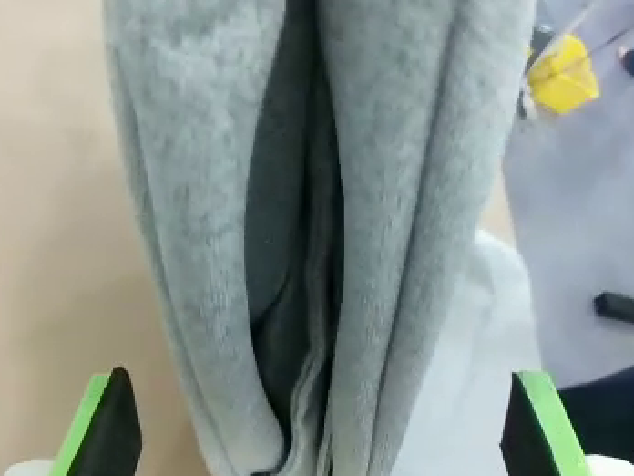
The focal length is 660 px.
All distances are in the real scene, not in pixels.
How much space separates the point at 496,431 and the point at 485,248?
0.18 metres

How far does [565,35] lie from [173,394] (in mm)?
2353

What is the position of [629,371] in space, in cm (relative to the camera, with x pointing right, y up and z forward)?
(30.8, -13.5, 59.6)

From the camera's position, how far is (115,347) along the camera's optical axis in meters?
0.41

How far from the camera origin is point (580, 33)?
316.3 cm

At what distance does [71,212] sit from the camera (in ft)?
1.46

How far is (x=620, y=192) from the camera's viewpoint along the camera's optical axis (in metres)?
2.52

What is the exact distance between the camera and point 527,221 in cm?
213.1

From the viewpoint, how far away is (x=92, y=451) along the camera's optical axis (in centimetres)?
11.6

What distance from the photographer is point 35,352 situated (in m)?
0.38

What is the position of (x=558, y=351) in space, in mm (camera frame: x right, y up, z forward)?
(729, -348, 1892)

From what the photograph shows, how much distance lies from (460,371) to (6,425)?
0.35m

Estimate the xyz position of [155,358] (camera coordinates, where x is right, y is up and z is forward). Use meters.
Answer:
(-0.106, -0.080, 0.422)

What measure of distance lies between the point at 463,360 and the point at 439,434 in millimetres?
75

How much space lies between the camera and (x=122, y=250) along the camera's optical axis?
1.470 ft

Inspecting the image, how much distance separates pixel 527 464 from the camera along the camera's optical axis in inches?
4.92
